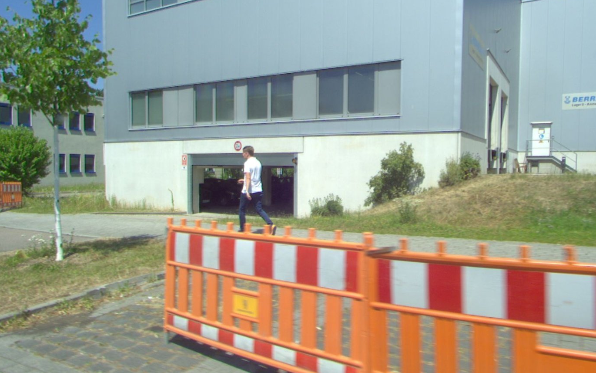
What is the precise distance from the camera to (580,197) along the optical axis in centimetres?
998

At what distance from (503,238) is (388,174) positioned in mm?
6399

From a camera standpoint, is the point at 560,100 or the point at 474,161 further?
the point at 560,100

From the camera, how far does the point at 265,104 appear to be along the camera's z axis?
57.5 ft

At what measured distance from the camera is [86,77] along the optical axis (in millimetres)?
7272

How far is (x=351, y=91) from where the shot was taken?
50.5ft

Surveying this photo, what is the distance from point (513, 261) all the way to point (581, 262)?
0.93m

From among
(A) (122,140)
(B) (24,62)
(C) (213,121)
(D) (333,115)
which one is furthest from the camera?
(A) (122,140)

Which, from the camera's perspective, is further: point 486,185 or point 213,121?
point 213,121

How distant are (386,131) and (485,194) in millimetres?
4363

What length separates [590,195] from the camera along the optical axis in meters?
9.94

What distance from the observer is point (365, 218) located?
11711 millimetres

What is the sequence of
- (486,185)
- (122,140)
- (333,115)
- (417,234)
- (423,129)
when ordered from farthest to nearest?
(122,140), (333,115), (423,129), (486,185), (417,234)

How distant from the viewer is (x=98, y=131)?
38.5 metres

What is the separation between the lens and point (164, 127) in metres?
20.8

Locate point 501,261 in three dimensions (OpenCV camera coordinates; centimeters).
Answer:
(303, 107, 616)

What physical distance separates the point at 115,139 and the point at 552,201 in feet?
66.2

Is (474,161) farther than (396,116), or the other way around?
(396,116)

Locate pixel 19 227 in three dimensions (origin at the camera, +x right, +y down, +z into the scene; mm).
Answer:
(-7538, 1077, 12190)

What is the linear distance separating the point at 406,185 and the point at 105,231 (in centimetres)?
898

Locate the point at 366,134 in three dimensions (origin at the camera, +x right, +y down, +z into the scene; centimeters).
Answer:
(246, -175, 1495)

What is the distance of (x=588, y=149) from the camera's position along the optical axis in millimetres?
26178

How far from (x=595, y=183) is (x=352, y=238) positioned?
6962 mm
